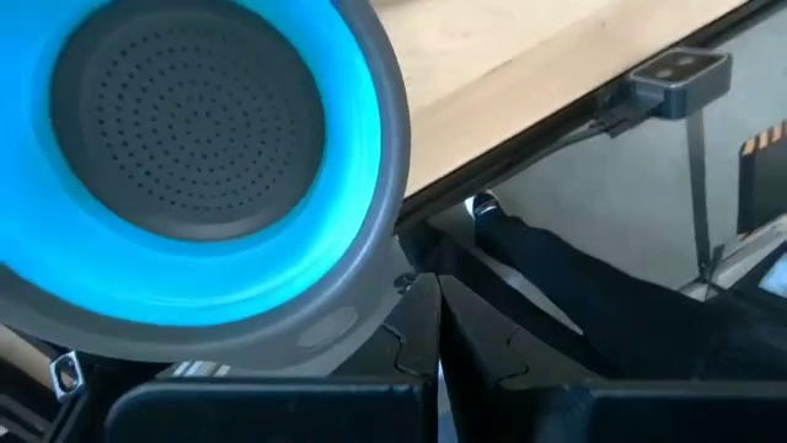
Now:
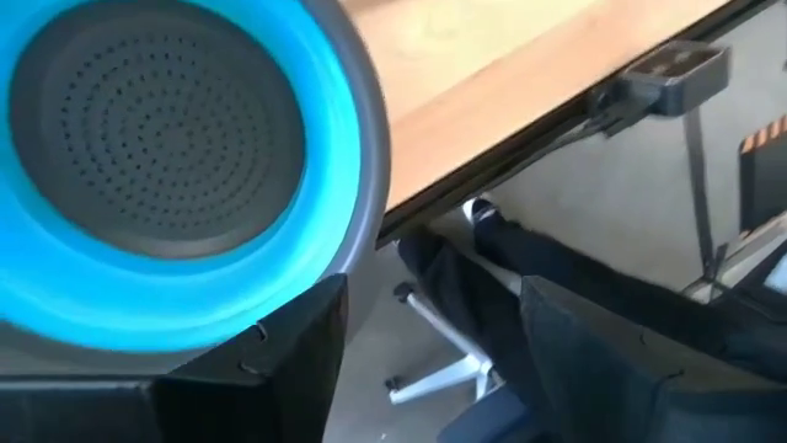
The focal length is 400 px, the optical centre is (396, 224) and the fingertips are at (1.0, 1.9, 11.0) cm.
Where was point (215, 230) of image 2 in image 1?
[238, 214]
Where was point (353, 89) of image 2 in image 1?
[377, 81]
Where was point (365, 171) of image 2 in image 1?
[385, 160]
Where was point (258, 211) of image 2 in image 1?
[279, 196]
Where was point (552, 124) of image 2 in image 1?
[559, 123]
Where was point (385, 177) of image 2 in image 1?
[404, 167]
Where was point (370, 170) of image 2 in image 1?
[390, 159]
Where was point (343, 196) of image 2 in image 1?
[362, 184]
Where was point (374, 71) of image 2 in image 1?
[398, 67]
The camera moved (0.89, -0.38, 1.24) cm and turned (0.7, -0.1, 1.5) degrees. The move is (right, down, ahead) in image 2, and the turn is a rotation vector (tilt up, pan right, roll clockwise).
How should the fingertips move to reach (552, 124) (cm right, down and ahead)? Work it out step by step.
Same point in image 1: (559, 123)
Lens distortion: small
Corrected for the turn = (559, 123) rotated by (-0.7, 0.1, -1.5) degrees = (557, 124)
Parallax in x = 557 - 552 = 5 px, too small to triangulate
Estimated depth ≈ 29.3 cm
Right of the camera ≈ 11.6 cm
Down from the camera ≈ -7.4 cm
From the fingertips = (right, down, depth) - fingertips = (11.6, -7.4, 29.3) - (1.0, 1.9, 11.0) = (10.6, -9.3, 18.3) cm
Would closing now pinch that exact spot? no
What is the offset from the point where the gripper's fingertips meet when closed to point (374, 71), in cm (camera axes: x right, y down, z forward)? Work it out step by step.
Same point in image 1: (398, 67)
Lens distortion: small
Corrected for the turn = (398, 67) rotated by (-0.7, 0.1, -1.5) degrees = (395, 73)
Parallax in x = 395 - 374 = 21 px
Pixels from centre = 395 - 396 = -1 px
Depth = (focal length · move right - pixels from centre · move ahead) / parallax = (400 · 0.89 - (-1) · 1.24) / 21 = (356 - (-1.24)) / 21 = 357.24 / 21 = 17.0 cm
Right of the camera = (x - centre x) · depth / focal length = (374 - 396) · 17.0 / 400 = -0.9 cm
Down from the camera = (y - centre y) · depth / focal length = (71 - 224) · 17.0 / 400 = -6.5 cm
From the fingertips = (right, down, depth) - fingertips = (-0.9, -6.5, 17.0) - (1.0, 1.9, 11.0) = (-1.9, -8.4, 6.0) cm
Would closing now pinch that exact spot? no
